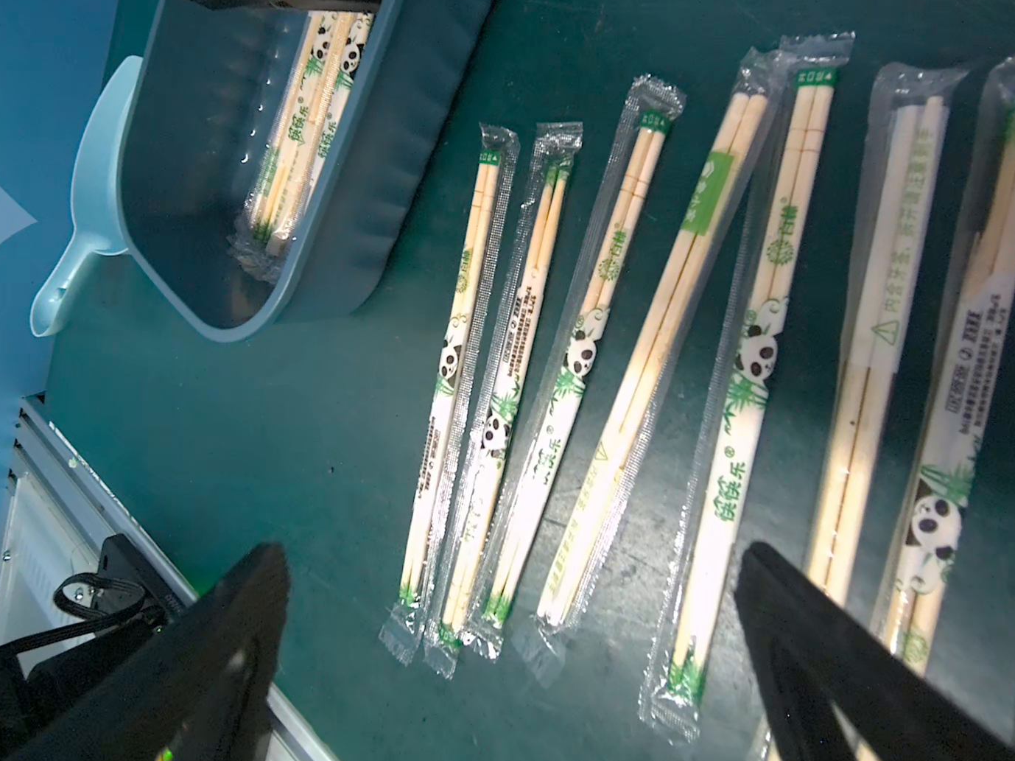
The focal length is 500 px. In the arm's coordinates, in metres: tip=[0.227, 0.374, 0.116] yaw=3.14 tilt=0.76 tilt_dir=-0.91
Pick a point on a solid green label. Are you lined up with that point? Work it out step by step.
Solid green label: pixel (715, 174)
Spot straight below the gripper: (643, 483)
Error right in the image ≈ 0.029 m
Error up in the image ≈ 0.103 m
Image right, in the arm's axes = (cos(yaw), sin(yaw)) = (cos(3.14), sin(3.14)) = (-1.000, 0.002)
Image up, in the arm's axes = (-sin(yaw), cos(yaw)) = (-0.002, -1.000)
Move = error right × image right + error up × image up = 0.029 × (-1.000, 0.002) + 0.103 × (-0.002, -1.000) = (-0.029, -0.103) m
Goal = tip + move = (0.227, 0.374) + (-0.029, -0.103) = (0.198, 0.271) m
Distance to move = √((-0.029)² + (-0.103)²) = 0.107 m
Lined up (within 0.02 m)? 0.107 ≥ 0.02, so no
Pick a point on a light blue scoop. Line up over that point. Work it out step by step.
Light blue scoop: pixel (96, 239)
Spot straight below the gripper: (643, 483)
Error right in the image ≈ -0.397 m
Error up in the image ≈ 0.126 m
Image right, in the arm's axes = (cos(yaw), sin(yaw)) = (cos(3.14), sin(3.14)) = (-1.000, 0.002)
Image up, in the arm's axes = (-sin(yaw), cos(yaw)) = (-0.002, -1.000)
Move = error right × image right + error up × image up = -0.397 × (-1.000, 0.002) + 0.126 × (-0.002, -1.000) = (0.397, -0.127) m
Goal = tip + move = (0.227, 0.374) + (0.397, -0.127) = (0.624, 0.247) m
Distance to move = √(0.397² + (-0.127)²) = 0.417 m
Lined up before moving (within 0.02 m)? 0.417 ≥ 0.02, so no
